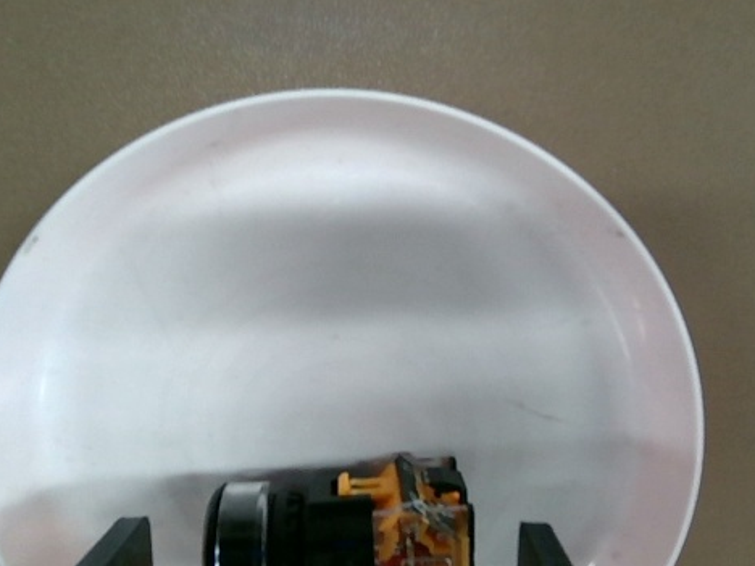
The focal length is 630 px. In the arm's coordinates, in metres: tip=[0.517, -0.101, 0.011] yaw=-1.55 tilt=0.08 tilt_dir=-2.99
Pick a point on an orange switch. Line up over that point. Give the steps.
Orange switch: at (346, 553)
Where the gripper would land: (340, 537)
Offset right in the picture ≈ 0.001 m
Offset up in the picture ≈ 0.003 m
Picture right, in the arm's axes = (cos(yaw), sin(yaw)) = (cos(-1.55), sin(-1.55)) = (0.021, -1.000)
Picture up, in the arm's axes = (-sin(yaw), cos(yaw)) = (1.000, 0.021)
Move = offset right * picture right + offset up * picture up = 0.001 * (0.021, -1.000) + 0.003 * (1.000, 0.021) = (0.003, -0.001) m
Goal = tip + move = (0.517, -0.101) + (0.003, -0.001) = (0.520, -0.102) m
Distance to move = sqrt(0.003^2 + (-0.001)^2) = 0.003 m
Lined up already (within 0.02 m)? 0.003 < 0.02, so yes
